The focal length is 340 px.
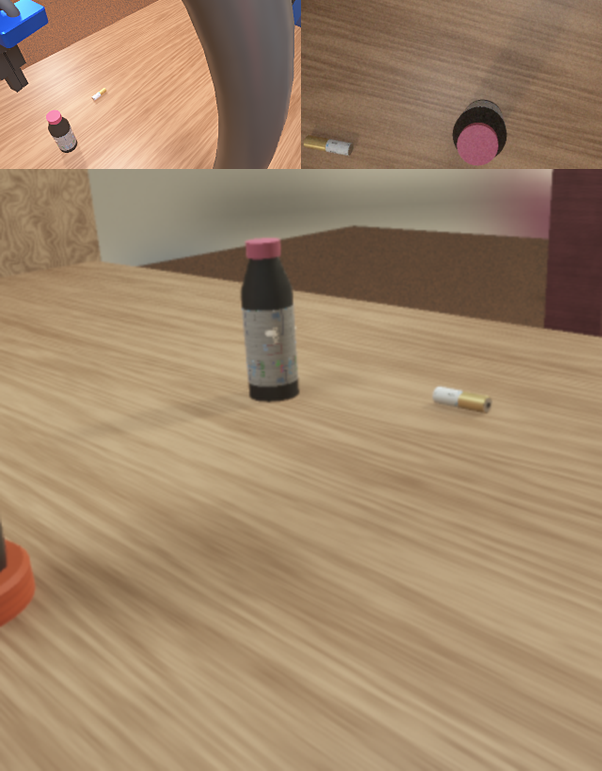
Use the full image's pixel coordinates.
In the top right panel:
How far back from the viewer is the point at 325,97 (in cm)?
40.3

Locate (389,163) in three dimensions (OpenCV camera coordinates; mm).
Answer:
(-71, 91, 397)

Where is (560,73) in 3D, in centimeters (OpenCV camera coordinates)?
(12.1, -1.3, 37.1)

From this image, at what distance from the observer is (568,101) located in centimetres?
37.1

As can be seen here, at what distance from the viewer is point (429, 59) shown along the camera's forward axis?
38.8 centimetres

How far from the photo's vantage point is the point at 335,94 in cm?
40.2

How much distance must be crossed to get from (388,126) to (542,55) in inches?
7.52

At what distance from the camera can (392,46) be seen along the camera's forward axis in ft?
1.288

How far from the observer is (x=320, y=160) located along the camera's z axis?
407 millimetres

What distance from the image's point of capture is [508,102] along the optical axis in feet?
1.243

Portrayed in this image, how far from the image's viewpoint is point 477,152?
9.65 inches
